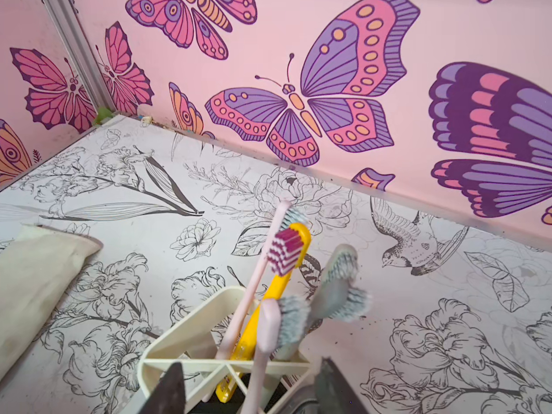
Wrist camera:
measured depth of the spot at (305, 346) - 27.9 centimeters
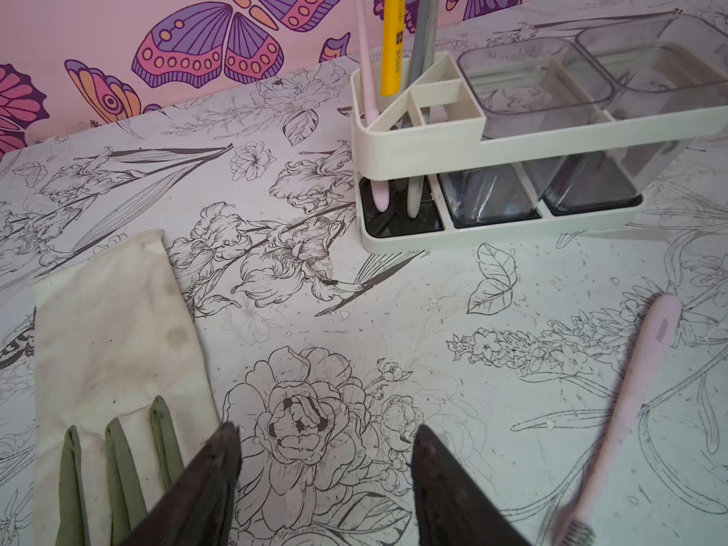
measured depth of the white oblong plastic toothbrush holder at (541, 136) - 19.3 centimeters
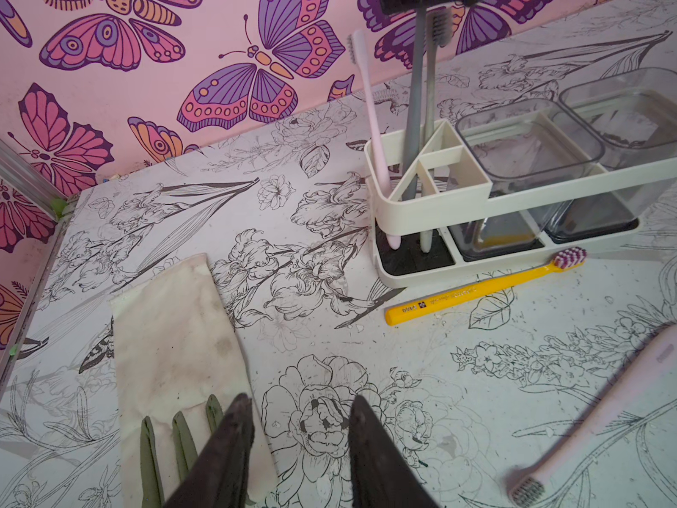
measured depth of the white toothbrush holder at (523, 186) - 22.1 centimeters
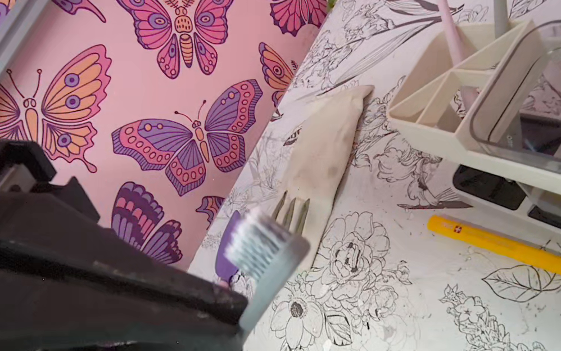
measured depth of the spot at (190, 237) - 77.9 centimeters
